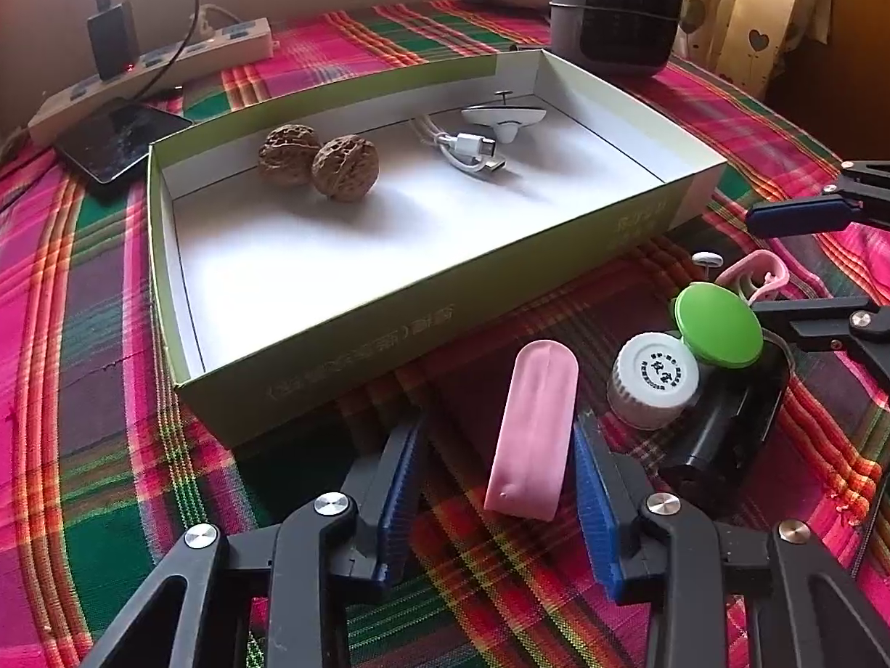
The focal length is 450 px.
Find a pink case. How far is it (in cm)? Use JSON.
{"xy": [528, 466], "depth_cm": 10.4}
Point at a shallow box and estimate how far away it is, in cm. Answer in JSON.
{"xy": [286, 295], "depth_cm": 15.1}
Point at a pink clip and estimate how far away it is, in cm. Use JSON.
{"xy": [758, 276], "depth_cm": 17.6}
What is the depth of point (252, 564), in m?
0.062
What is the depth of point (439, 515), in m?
0.112
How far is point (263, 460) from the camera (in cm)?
11.3
